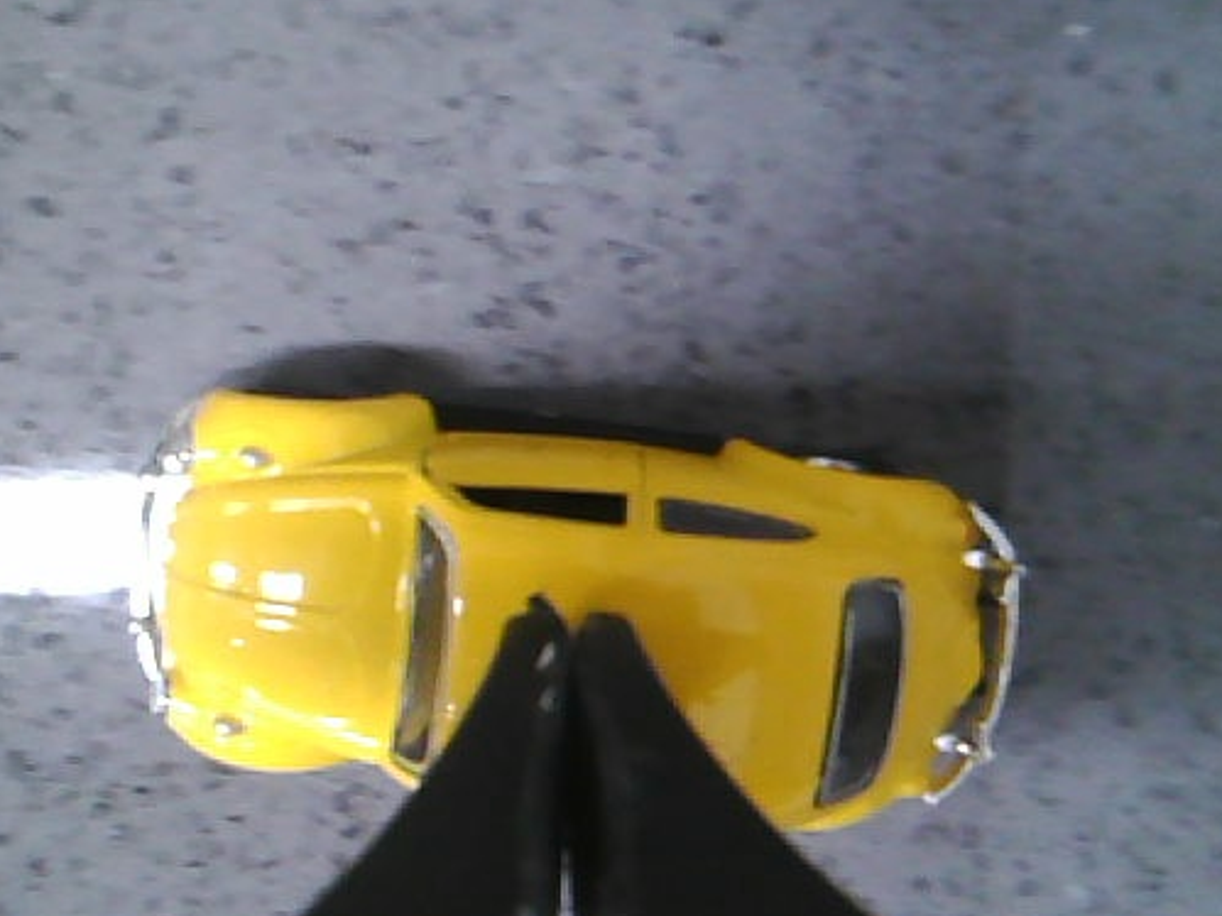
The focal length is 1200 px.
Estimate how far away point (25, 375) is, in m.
0.166
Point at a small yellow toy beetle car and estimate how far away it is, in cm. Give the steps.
Pixel: (348, 549)
Edges: (149, 561), (1010, 656)
Size in the image = sqrt((1010 - 149)^2 + (656 - 561)^2) = 866 px
True size: about 10.1 cm
Distance = focal length * true size / size in the image = 1200 * 10.1 / 866 = 14.0 cm
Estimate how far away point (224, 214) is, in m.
0.163
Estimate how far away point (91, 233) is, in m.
0.164
